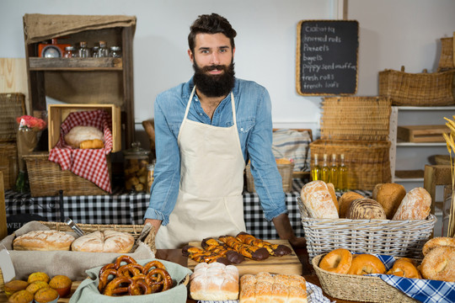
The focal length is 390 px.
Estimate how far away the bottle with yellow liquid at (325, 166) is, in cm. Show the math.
Endpoints: (325, 153), (324, 182)
Actual span ≈ 26.0 cm
Span in the image = √((325 - 324)² + (182 - 153)²) = 29 px
Depth = focal length × actual span / span in the image = 390 × 26.0 / 29 = 349.7 cm
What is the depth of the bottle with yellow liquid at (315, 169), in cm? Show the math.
Endpoints: (315, 153), (315, 180)
Actual span ≈ 25.3 cm
Span in the image = 180 - 153 = 27 px
Depth = focal length × actual span / span in the image = 390 × 25.3 / 27 = 365.4 cm
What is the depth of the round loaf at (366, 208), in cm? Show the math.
Endpoints: (346, 214), (385, 214)
Actual span ≈ 14.8 cm
Span in the image = 385 - 346 = 39 px
Depth = focal length × actual span / span in the image = 390 × 14.8 / 39 = 148.0 cm
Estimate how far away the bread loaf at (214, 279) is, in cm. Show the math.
Endpoints: (189, 282), (239, 281)
Actual span ≈ 16.5 cm
Span in the image = √((239 - 189)² + (282 - 281)²) = 50 px
Depth = focal length × actual span / span in the image = 390 × 16.5 / 50 = 128.7 cm
